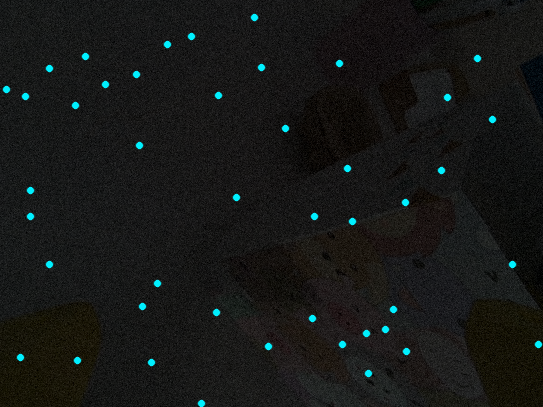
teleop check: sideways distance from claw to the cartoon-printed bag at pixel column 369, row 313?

53 millimeters to the right, roughly.

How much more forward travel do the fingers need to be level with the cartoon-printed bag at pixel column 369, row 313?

About 92 millimeters, forward only.

